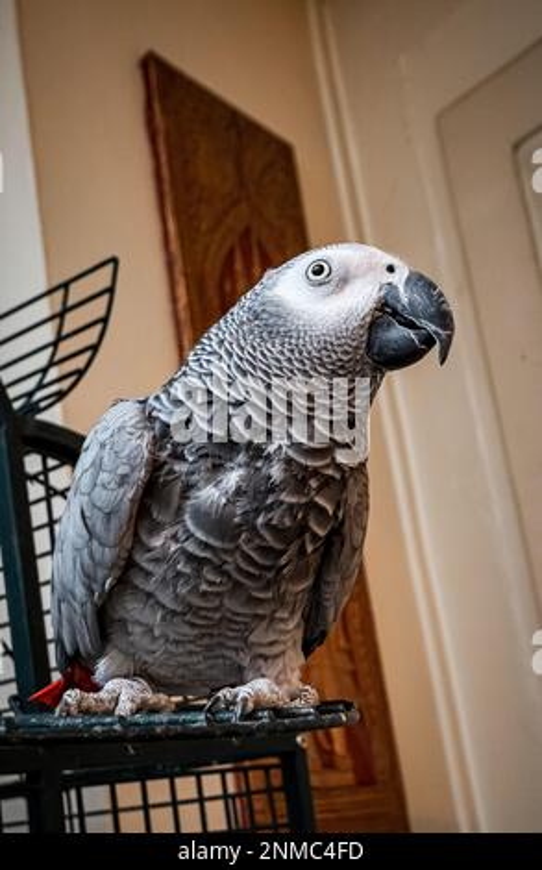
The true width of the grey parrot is 13.3 cm.
